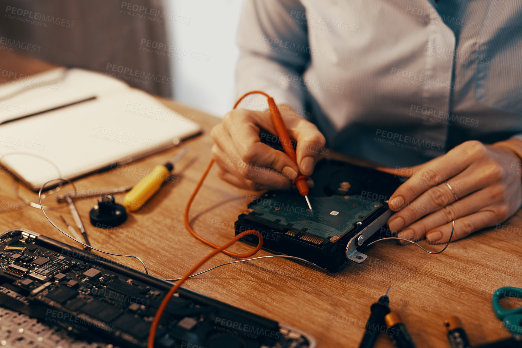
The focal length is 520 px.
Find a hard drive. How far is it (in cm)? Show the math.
Position in the image: (329, 217)
Opposite edges: (236, 234), (405, 179)
Size in the image = √((405 - 236)² + (234 - 179)²) = 178 px
Physical size ≈ 15.0 cm
Depth = focal length · physical size / size in the image = 520 · 15.0 / 178 = 43.8 cm
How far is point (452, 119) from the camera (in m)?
0.561
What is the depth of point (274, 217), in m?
0.437
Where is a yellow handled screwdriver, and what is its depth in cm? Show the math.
Position in the image: (150, 183)
Opposite edges: (125, 208), (188, 147)
Size in the image = √((188 - 125)² + (208 - 147)²) = 88 px
Physical size ≈ 8.5 cm
Depth = focal length · physical size / size in the image = 520 · 8.5 / 88 = 50.2 cm
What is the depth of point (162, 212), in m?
0.488
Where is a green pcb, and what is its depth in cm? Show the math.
Position in the image: (321, 215)
Opposite edges: (250, 206), (376, 209)
Size in the image = √((376 - 250)² + (209 - 206)²) = 126 px
Physical size ≈ 10.8 cm
Depth = focal length · physical size / size in the image = 520 · 10.8 / 126 = 44.6 cm
